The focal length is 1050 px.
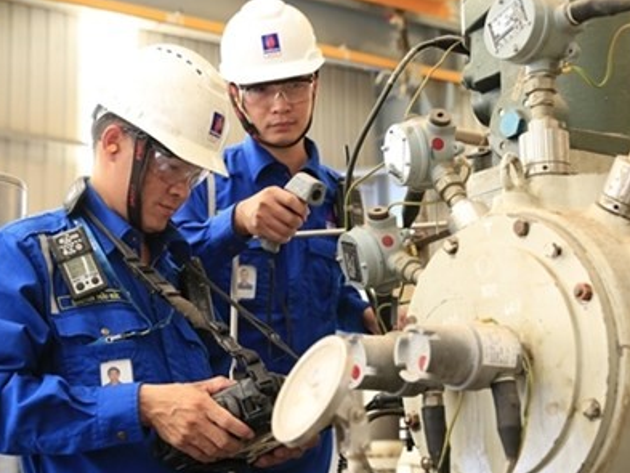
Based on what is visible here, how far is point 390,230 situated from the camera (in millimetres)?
1238

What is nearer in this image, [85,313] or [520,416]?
[520,416]

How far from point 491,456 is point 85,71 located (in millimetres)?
5167

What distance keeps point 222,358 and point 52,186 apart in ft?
14.2

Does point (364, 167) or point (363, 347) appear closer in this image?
point (363, 347)

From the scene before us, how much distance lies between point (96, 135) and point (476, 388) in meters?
0.82

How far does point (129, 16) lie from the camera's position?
5263 mm

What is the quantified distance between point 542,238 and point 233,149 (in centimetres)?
107

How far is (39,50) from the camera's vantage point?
5638mm

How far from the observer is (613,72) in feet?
4.07

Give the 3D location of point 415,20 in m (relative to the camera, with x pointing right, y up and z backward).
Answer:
(0.57, 1.23, -6.05)

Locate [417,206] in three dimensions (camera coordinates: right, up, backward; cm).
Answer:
(12, 4, -129)

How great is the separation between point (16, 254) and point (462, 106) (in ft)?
16.0

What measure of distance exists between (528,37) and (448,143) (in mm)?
205

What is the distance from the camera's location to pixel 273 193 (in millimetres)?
1568

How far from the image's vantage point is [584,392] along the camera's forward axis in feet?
2.74

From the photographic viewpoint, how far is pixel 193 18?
209 inches

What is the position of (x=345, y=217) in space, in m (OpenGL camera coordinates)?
(0.05, 0.03, -1.62)

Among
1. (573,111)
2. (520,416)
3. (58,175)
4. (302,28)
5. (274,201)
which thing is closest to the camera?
(520,416)

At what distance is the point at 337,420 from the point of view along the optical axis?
741 millimetres

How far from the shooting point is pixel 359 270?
1250 mm

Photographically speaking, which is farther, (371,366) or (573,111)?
(573,111)

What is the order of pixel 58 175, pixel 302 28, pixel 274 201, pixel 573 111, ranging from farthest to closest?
1. pixel 58 175
2. pixel 302 28
3. pixel 274 201
4. pixel 573 111
